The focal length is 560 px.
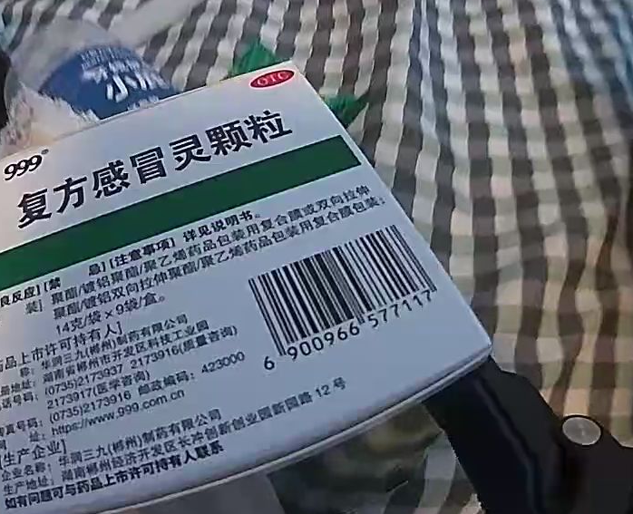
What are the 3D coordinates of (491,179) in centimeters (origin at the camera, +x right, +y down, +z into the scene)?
(7.6, -3.1, 23.5)

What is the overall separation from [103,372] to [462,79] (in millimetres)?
234

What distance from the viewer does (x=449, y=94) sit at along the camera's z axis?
255 mm

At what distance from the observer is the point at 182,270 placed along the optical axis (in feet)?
0.30

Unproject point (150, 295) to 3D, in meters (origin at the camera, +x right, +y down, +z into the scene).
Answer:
(-0.027, 0.007, 0.089)

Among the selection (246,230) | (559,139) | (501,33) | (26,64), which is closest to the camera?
(246,230)

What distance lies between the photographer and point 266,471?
7.7 centimetres

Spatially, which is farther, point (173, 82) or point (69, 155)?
point (173, 82)

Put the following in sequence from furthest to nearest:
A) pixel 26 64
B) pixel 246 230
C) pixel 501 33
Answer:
pixel 501 33 > pixel 26 64 > pixel 246 230

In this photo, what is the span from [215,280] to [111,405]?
0.03 m

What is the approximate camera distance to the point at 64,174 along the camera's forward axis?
0.338ft

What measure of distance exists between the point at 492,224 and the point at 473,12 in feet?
0.45

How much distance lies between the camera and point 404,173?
0.727 ft

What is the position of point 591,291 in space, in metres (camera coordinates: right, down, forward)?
(0.106, 0.017, 0.198)

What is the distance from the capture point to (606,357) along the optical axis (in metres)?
0.19

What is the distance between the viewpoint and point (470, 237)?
8.68 inches

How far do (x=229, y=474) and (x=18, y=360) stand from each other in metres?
0.04

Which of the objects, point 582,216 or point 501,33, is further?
point 501,33

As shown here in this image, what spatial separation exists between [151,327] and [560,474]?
69 mm

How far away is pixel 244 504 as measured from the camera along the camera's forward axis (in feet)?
0.32

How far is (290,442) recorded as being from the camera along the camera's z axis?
0.252ft

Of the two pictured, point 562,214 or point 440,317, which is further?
point 562,214

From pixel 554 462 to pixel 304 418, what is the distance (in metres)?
0.04
